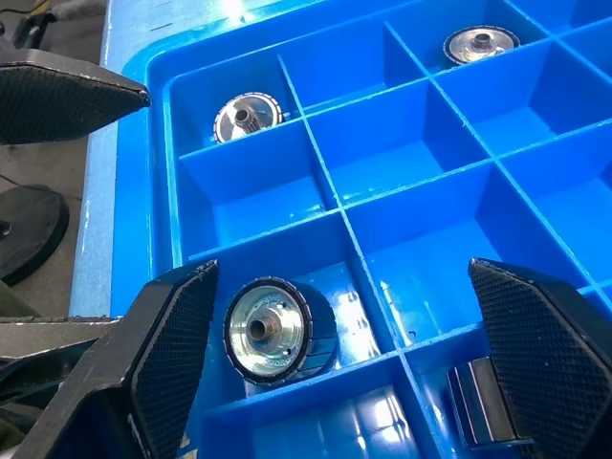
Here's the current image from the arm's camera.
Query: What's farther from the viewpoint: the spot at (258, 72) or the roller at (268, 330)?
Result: spot at (258, 72)
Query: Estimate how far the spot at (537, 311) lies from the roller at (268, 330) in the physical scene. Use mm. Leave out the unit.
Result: 75
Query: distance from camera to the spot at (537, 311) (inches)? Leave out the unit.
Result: 3.0
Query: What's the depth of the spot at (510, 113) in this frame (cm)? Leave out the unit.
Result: 18.1
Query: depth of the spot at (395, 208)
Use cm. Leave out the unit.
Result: 13.5
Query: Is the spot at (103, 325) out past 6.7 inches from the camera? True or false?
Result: false
